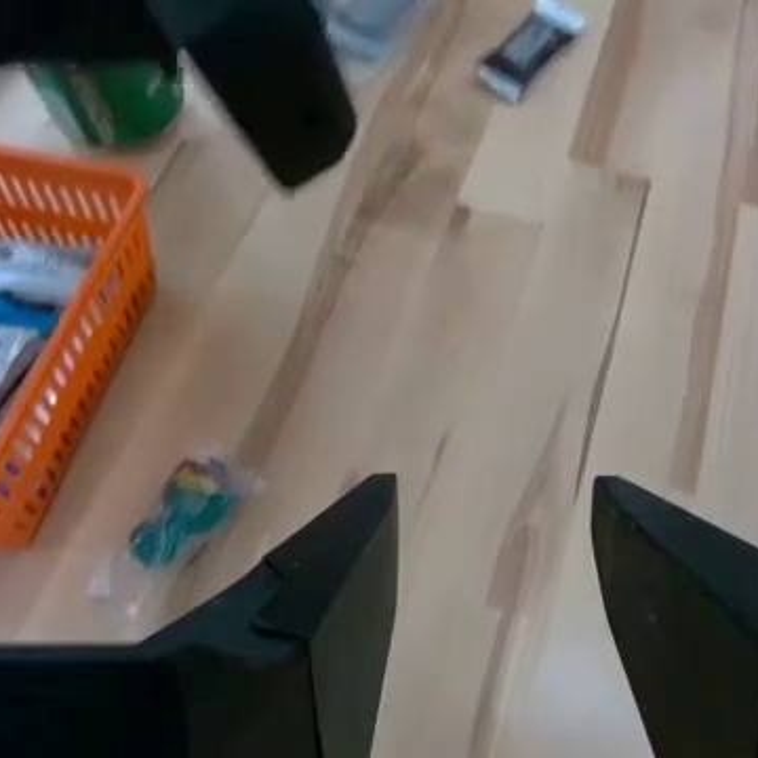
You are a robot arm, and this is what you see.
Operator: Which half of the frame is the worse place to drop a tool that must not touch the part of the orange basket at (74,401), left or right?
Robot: Left
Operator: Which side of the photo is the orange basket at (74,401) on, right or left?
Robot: Left
